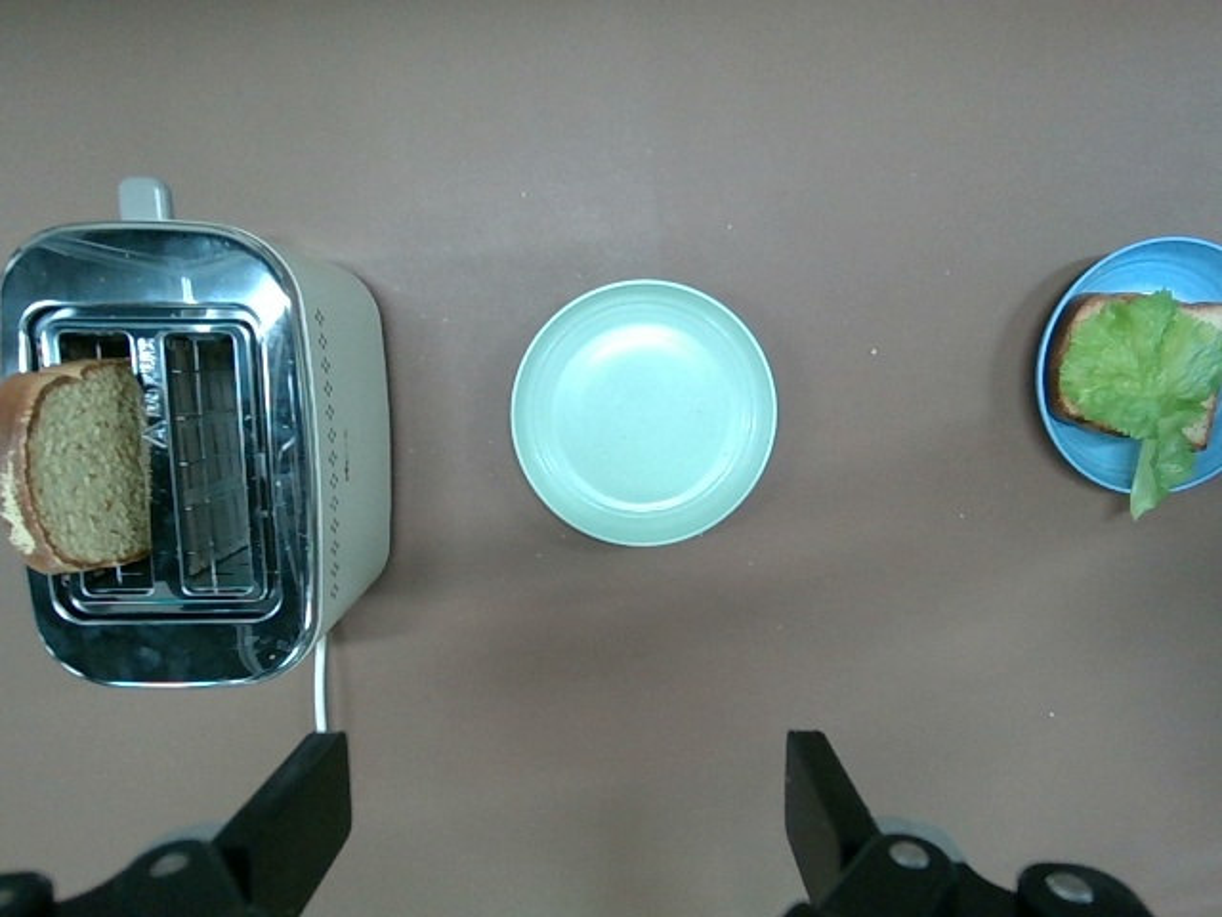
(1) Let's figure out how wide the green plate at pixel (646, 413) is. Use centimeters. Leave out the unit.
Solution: 20.0
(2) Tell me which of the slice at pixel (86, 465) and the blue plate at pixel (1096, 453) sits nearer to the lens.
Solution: slice
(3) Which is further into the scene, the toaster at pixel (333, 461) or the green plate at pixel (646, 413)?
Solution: green plate
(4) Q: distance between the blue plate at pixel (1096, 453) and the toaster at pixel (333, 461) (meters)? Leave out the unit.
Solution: 0.573
